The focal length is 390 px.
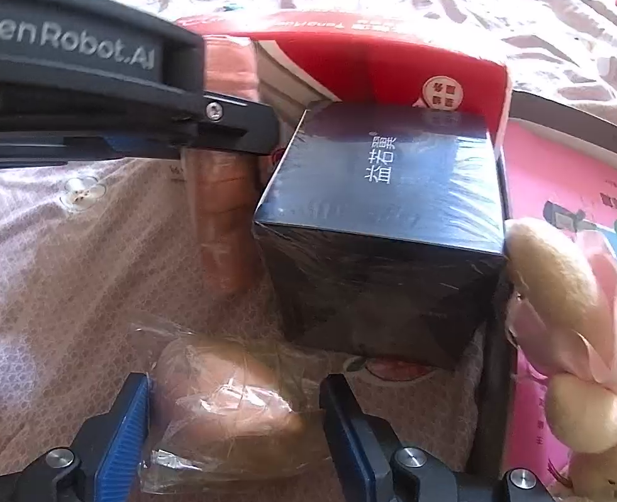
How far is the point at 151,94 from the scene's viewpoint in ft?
0.194

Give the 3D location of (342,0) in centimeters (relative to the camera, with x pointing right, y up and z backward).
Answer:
(5.3, 29.4, -39.0)

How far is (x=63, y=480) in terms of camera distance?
56 mm

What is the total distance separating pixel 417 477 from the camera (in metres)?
0.070

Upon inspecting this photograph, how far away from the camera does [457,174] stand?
114 mm

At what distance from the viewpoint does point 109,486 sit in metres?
0.063

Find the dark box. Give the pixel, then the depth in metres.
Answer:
(378, 215), 0.106 metres

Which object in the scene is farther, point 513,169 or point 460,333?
point 513,169

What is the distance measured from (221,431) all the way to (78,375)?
85mm

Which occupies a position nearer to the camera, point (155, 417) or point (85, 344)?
point (155, 417)

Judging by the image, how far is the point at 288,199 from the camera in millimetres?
114

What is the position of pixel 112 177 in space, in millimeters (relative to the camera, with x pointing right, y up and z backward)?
(-117, 47, -213)

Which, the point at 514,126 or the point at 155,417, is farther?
the point at 514,126

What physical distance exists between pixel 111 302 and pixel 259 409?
3.89 inches

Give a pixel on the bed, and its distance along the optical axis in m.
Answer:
(27, 254), 0.176 m

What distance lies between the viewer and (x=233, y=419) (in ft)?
0.312

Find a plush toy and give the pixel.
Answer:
[582,342]

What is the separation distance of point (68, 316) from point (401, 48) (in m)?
0.186

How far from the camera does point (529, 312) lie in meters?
0.088
